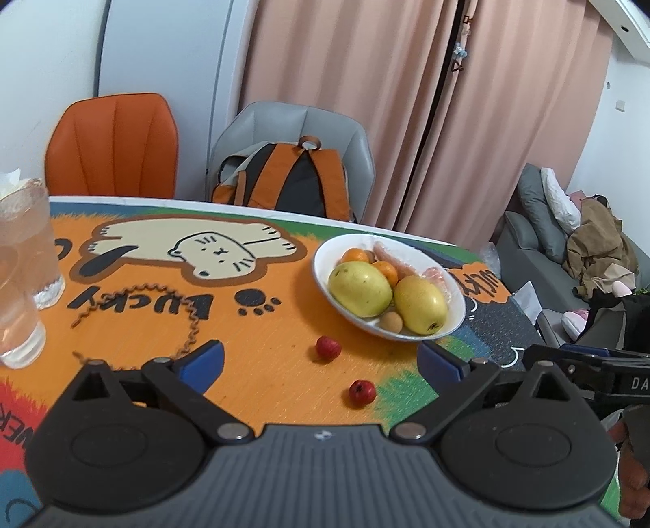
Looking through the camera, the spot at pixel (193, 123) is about 0.918 m away.
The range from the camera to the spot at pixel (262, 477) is 0.046 m.
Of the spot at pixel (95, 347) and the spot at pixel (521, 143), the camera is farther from the spot at pixel (521, 143).
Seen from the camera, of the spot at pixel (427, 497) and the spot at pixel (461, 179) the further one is the spot at pixel (461, 179).
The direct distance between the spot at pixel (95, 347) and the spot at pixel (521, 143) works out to 2.240 m.
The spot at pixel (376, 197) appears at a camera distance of 1.696 m.
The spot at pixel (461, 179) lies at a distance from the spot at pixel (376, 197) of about 0.563 m.
